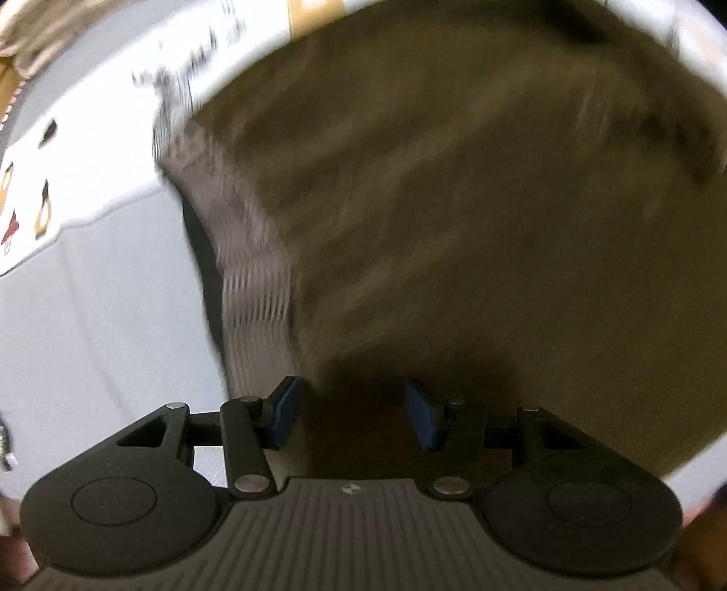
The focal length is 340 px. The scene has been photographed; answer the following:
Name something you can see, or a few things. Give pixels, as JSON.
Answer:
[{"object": "pants", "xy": [454, 204]}, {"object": "ribbed grey waistband", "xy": [255, 282]}]

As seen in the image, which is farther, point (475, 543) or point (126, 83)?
point (126, 83)

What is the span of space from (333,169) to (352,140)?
0.024 meters

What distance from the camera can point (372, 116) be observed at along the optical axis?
0.635ft

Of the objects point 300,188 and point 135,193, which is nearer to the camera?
point 300,188

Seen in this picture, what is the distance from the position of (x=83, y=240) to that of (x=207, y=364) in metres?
0.196

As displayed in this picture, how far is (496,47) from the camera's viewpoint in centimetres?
18.7

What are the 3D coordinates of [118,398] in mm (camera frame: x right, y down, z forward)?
(-186, 73, 214)

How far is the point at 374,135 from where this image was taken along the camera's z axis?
0.191 m

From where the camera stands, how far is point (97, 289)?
0.763 feet

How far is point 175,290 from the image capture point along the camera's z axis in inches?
8.58

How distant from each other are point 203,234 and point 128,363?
0.386 ft

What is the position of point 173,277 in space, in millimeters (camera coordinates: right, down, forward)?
(-130, -20, 220)

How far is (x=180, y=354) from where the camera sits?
0.688 ft

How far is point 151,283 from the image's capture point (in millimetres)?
223

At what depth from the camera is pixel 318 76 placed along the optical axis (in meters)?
0.207

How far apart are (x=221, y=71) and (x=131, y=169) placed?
12.5 cm

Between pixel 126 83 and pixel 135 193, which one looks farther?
pixel 126 83
